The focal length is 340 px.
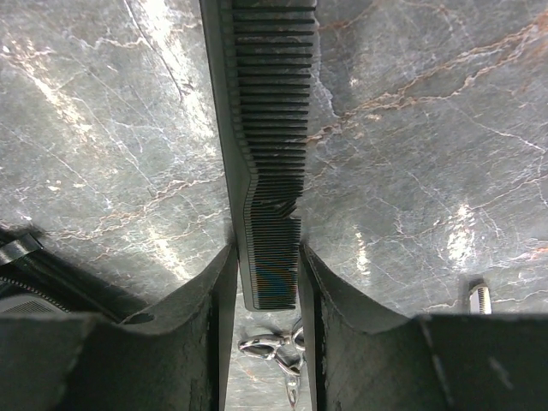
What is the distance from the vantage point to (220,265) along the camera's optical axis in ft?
0.381

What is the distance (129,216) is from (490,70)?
13.4 centimetres

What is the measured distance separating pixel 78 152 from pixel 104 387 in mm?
102

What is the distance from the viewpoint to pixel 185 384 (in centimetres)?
6.1

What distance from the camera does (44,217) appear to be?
0.139 meters

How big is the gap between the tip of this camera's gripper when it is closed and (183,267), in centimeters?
4.3

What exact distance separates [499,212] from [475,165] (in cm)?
2.9

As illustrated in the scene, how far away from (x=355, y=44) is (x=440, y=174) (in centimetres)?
5.7

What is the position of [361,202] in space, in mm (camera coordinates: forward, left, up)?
(129, -34, 2)

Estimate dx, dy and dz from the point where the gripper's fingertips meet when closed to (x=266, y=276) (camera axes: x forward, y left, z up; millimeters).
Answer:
(11, 1, -12)

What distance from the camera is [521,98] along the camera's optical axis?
98mm

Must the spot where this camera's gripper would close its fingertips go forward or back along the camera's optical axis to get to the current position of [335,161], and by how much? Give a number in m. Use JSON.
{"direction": "back", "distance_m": 0.033}

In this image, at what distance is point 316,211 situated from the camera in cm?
13.3

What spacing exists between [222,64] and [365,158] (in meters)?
0.056

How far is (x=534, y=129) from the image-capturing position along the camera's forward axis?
0.105 meters

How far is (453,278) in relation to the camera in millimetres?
162

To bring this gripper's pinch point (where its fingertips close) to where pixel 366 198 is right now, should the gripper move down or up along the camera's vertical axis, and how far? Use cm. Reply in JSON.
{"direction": "up", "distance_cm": 2.4}

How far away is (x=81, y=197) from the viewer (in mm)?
131

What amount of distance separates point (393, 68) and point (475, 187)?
59 mm

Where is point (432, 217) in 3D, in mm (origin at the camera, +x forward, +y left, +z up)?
(133, -64, -4)

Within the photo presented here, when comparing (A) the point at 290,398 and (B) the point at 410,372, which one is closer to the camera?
(B) the point at 410,372

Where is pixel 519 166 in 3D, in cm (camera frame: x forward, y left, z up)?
(11.5, -8.6, 1.4)

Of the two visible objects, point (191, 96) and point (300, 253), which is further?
point (300, 253)

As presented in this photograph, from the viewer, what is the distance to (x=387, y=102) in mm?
100

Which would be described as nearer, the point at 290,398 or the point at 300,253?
the point at 300,253

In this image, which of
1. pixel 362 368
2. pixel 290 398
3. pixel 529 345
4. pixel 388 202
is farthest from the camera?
pixel 290 398

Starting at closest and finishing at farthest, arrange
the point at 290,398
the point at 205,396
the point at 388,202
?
the point at 205,396
the point at 388,202
the point at 290,398
